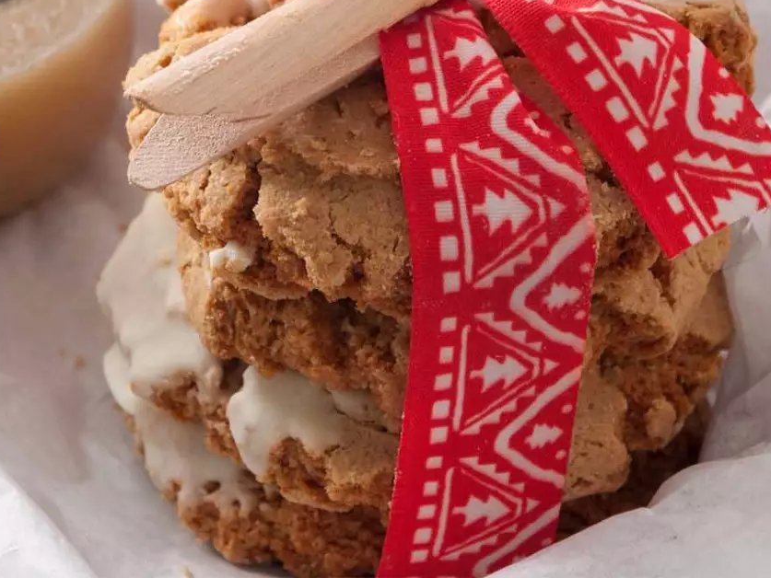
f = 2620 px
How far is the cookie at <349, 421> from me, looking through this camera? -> The depth at the cookie at <349, 421> is 42.4 centimetres.
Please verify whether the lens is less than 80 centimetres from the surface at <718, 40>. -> yes
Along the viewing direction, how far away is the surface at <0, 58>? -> Along the camera's viewing axis, the surface at <0, 58> is 48.9 centimetres out.
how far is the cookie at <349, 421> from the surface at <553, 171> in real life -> Going straight from the surface at <553, 171> to the cookie at <349, 421> covers 5.9 centimetres.
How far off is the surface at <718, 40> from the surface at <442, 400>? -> The surface at <442, 400> and the surface at <718, 40> sit about 7.5 centimetres from each other.
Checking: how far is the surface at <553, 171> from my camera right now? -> The picture puts the surface at <553, 171> at a depth of 39.3 centimetres.
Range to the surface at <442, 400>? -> The surface at <442, 400> lies at roughly 40.0 centimetres from the camera.
